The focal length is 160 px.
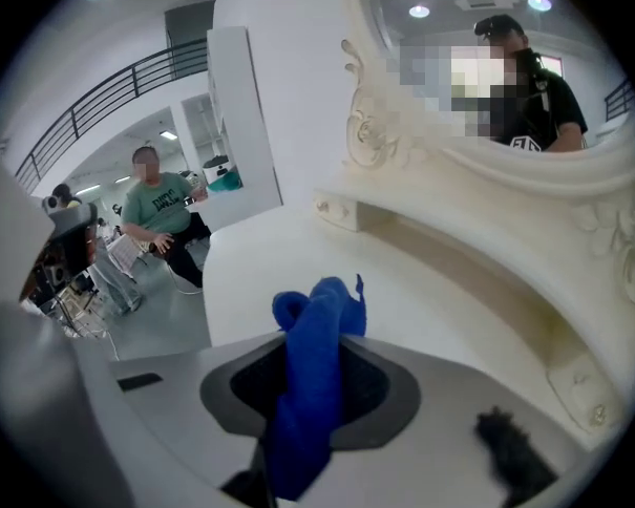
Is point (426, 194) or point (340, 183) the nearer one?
point (426, 194)

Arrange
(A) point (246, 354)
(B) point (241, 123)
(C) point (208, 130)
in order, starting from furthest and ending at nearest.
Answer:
1. (C) point (208, 130)
2. (B) point (241, 123)
3. (A) point (246, 354)

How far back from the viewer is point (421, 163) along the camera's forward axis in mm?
231

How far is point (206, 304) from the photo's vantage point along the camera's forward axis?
0.221 metres

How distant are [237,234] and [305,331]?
389 mm

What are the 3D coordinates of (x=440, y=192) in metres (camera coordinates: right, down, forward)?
(0.214, -0.107, 0.225)

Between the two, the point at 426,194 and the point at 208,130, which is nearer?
the point at 426,194

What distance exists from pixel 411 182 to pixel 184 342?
161.7cm

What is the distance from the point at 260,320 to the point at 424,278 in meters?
0.238

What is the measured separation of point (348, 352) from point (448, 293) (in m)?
0.194

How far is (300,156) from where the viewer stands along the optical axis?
0.667m

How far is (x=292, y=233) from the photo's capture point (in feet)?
1.170

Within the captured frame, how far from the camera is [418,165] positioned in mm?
238

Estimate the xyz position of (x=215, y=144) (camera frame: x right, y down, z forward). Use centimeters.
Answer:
(-267.9, -290.5, 324.5)

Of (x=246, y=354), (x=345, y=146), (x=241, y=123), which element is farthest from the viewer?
(x=241, y=123)

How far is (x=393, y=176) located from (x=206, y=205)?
1125 millimetres

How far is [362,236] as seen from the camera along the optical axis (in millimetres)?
309

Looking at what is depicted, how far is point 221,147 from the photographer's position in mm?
3406

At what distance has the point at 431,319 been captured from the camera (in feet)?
0.518

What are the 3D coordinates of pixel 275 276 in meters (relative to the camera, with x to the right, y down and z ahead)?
(-0.069, 0.037, 0.255)

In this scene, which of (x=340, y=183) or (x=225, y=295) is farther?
(x=340, y=183)

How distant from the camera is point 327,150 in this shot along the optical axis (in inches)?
19.22

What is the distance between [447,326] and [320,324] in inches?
6.63
